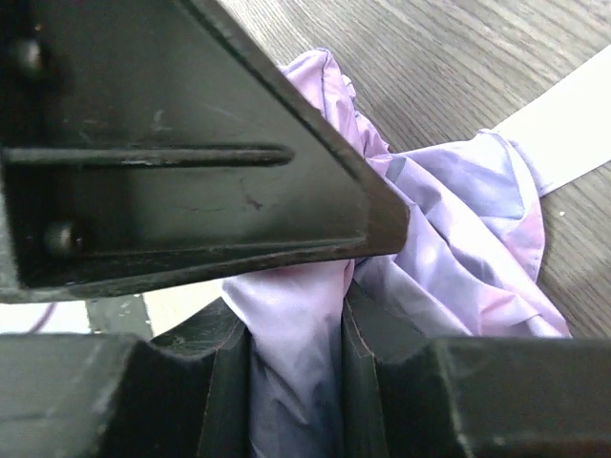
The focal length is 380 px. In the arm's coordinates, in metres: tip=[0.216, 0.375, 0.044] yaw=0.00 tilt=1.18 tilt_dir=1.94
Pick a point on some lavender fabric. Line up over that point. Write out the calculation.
Lavender fabric: at (461, 277)
Spot straight below the gripper: (342, 276)
Offset right in the picture ≈ 0.059 m
Offset up in the picture ≈ -0.002 m
Picture right, in the arm's axes = (cos(yaw), sin(yaw)) = (cos(0.00), sin(0.00)) = (1.000, 0.000)
Picture up, in the arm's axes = (-sin(yaw), cos(yaw)) = (0.000, 1.000)
Move = offset right × picture right + offset up × picture up = 0.059 × (1.000, 0.000) + (-0.002) × (0.000, 1.000) = (0.059, -0.002) m
Target = tip + move = (0.216, 0.375) + (0.059, -0.002) = (0.275, 0.373) m
Length of the move = √(0.059² + (-0.002)²) = 0.059 m
Lined up before moving (within 0.02 m)? 0.059 ≥ 0.02, so no
